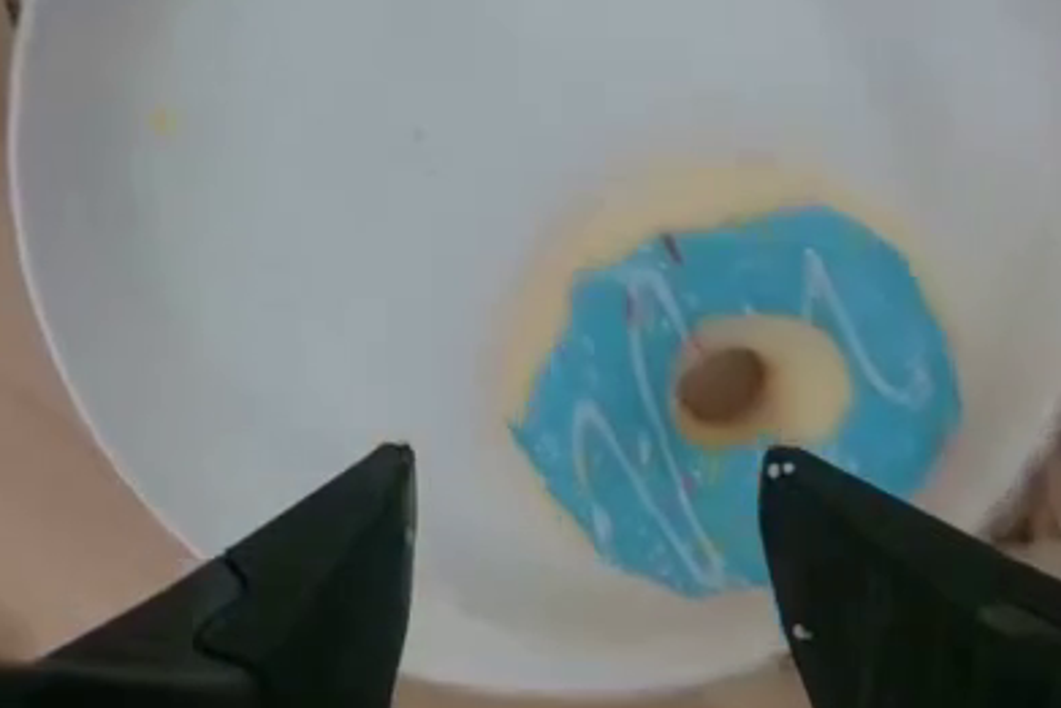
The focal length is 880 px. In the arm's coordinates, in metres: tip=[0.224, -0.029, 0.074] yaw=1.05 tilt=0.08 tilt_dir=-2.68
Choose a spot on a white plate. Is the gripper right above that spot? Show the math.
White plate: pixel (329, 188)
Going straight down, the gripper lands at: (598, 375)
Offset right in the image ≈ -0.053 m
Offset up in the image ≈ 0.027 m
Image right, in the arm's axes = (cos(yaw), sin(yaw)) = (cos(1.05), sin(1.05)) = (0.498, 0.867)
Image up, in the arm's axes = (-sin(yaw), cos(yaw)) = (-0.867, 0.498)
Move = offset right × image right + offset up × image up = -0.053 × (0.498, 0.867) + 0.027 × (-0.867, 0.498) = (-0.050, -0.033) m
Goal = tip + move = (0.224, -0.029) + (-0.050, -0.033) = (0.174, -0.062) m
Distance to move = √((-0.050)² + (-0.033)²) = 0.060 m
Lined up (within 0.02 m)? 0.060 ≥ 0.02, so no
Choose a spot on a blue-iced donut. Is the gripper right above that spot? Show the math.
Blue-iced donut: pixel (739, 394)
Going straight down, the gripper lands at: (598, 375)
Offset right in the image ≈ 0.025 m
Offset up in the image ≈ -0.005 m
Image right, in the arm's axes = (cos(yaw), sin(yaw)) = (cos(1.05), sin(1.05)) = (0.498, 0.867)
Image up, in the arm's axes = (-sin(yaw), cos(yaw)) = (-0.867, 0.498)
Move = offset right × image right + offset up × image up = 0.025 × (0.498, 0.867) + (-0.005) × (-0.867, 0.498) = (0.017, 0.019) m
Goal = tip + move = (0.224, -0.029) + (0.017, 0.019) = (0.241, -0.010) m
Distance to move = √(0.017² + 0.019²) = 0.025 m
Lined up (within 0.02 m)? 0.025 ≥ 0.02, so no
